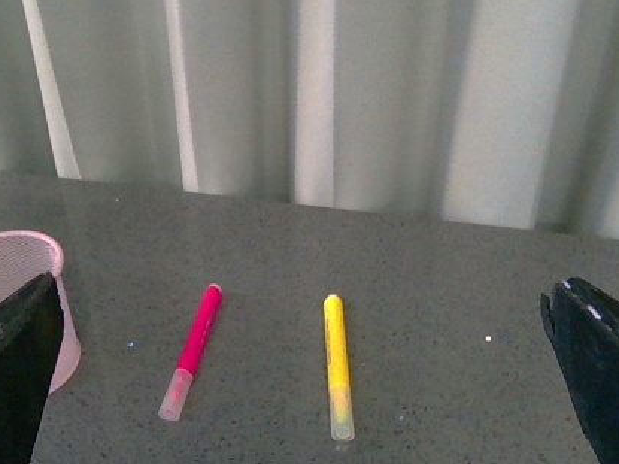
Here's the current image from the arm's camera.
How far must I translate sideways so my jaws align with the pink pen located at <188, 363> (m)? My estimate is 0.053 m to the left.
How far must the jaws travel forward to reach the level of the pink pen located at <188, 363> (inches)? I'd say 9.6 in.
